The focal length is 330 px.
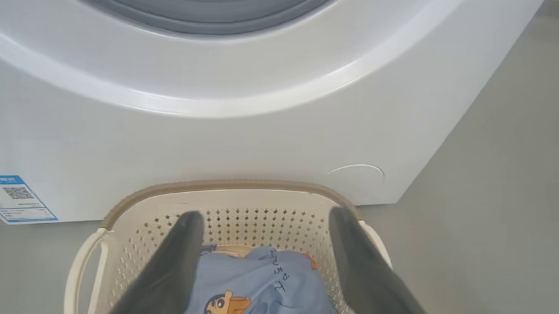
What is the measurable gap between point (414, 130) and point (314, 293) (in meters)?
0.212

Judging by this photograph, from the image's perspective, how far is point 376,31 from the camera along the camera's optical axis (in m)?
0.286

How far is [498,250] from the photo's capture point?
499 mm

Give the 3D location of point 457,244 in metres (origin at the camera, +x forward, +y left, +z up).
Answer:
(0.497, -0.271, -0.135)

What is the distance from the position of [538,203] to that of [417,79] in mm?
438

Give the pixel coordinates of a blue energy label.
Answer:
(9,197)

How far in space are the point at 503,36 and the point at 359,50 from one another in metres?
0.128

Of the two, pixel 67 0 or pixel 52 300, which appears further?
pixel 52 300

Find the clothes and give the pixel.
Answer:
(262, 299)

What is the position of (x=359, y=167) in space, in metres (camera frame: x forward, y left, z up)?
(0.423, -0.104, -0.014)

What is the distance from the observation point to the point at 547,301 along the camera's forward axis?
1.495 ft

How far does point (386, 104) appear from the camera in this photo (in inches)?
13.23

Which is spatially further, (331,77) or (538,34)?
(538,34)

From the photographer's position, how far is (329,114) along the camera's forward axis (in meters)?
0.338

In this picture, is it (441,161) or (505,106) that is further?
(505,106)

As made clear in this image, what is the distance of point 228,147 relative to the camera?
1.170ft

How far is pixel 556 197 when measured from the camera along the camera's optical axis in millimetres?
583

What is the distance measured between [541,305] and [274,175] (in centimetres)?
42.2

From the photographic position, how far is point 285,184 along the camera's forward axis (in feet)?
1.269
